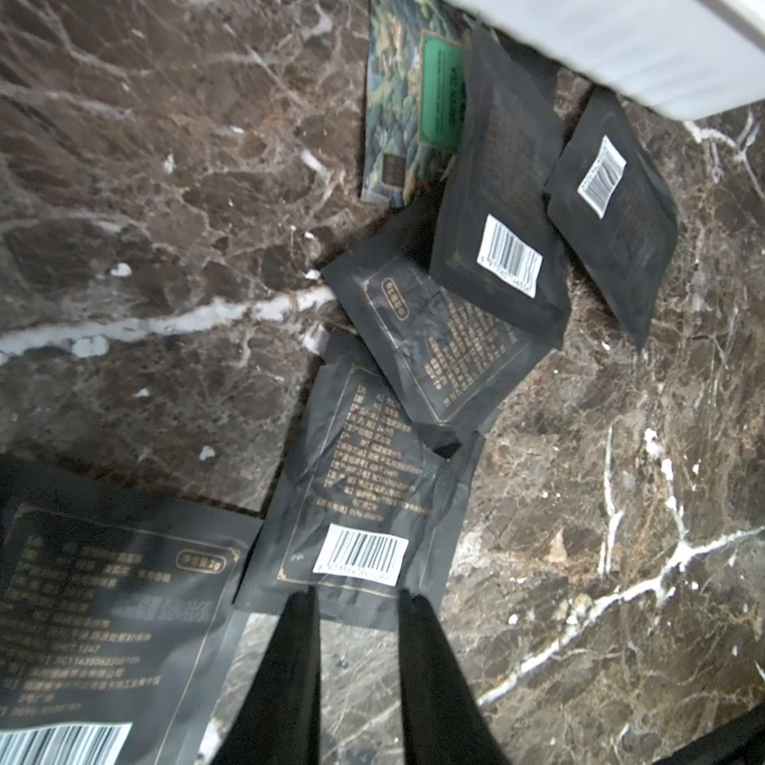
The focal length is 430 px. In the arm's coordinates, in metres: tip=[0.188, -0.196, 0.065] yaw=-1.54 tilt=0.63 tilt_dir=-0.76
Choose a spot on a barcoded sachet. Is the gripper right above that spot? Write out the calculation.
Barcoded sachet: at (364, 504)
Where the gripper would land: (300, 532)
Offset right in the image ≈ 0.024 m
Offset up in the image ≈ 0.004 m
Image right, in the arm's axes = (cos(yaw), sin(yaw)) = (cos(-1.54), sin(-1.54)) = (0.031, -1.000)
Image up, in the arm's axes = (-sin(yaw), cos(yaw)) = (1.000, 0.031)
Move = offset right * image right + offset up * image up = 0.024 * (0.031, -1.000) + 0.004 * (1.000, 0.031) = (0.005, -0.024) m
Goal = tip + move = (0.188, -0.196) + (0.005, -0.024) = (0.193, -0.220) m
Distance to move = sqrt(0.005^2 + (-0.024)^2) = 0.025 m
Lined up (within 0.02 m)? 0.025 >= 0.02, so no
